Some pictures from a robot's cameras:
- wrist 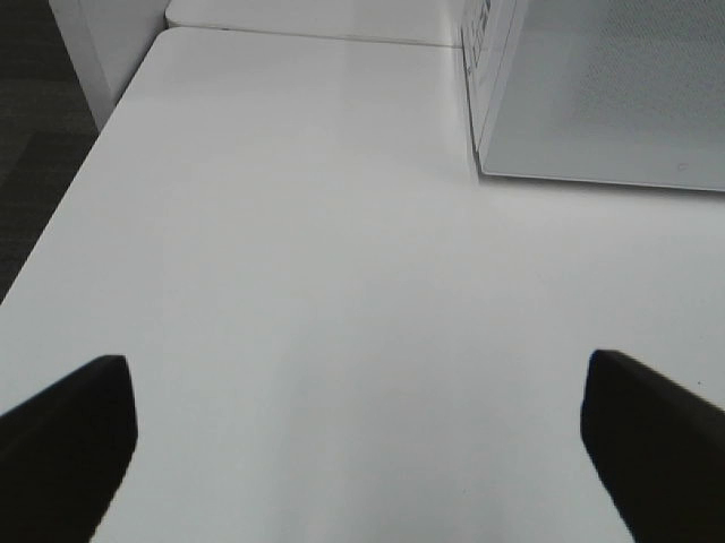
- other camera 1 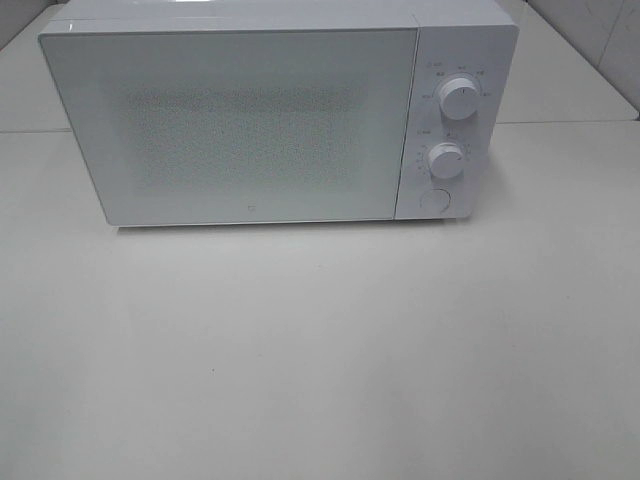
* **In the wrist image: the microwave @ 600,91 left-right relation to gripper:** right
